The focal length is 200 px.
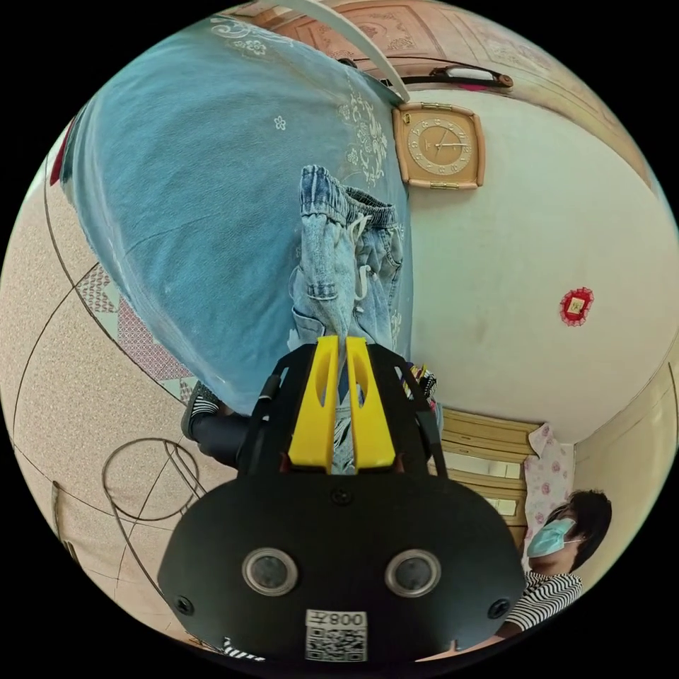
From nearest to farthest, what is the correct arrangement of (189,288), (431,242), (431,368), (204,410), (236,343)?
(189,288), (236,343), (204,410), (431,242), (431,368)

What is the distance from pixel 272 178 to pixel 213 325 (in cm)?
20.6

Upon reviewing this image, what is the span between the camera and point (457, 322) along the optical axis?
134.5 centimetres

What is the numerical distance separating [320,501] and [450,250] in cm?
130.3

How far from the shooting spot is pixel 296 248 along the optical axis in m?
0.27

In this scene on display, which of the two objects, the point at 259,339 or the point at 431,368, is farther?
the point at 431,368

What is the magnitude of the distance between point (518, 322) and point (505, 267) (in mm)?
454

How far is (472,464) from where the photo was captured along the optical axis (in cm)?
173.0

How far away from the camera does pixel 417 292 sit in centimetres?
131.5

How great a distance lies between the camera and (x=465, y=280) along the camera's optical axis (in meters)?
1.09

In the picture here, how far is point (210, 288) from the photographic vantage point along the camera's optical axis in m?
0.18

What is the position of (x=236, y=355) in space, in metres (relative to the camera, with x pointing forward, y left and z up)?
(0.240, 0.140, -0.012)

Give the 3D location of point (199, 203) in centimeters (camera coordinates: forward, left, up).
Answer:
(13.7, 14.4, 14.3)

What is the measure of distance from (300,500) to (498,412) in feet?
9.00

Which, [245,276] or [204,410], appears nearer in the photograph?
[245,276]

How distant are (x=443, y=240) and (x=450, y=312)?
1.752 ft

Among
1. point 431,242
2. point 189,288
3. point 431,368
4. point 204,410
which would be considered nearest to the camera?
point 189,288

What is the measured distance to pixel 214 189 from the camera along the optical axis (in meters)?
0.14

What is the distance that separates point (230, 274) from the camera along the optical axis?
19.7 cm

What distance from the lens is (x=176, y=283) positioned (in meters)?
0.15

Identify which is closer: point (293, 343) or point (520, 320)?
point (293, 343)

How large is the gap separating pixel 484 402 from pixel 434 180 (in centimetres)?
219.2

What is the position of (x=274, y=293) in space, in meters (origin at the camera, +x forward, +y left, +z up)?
(0.259, 0.094, 0.072)
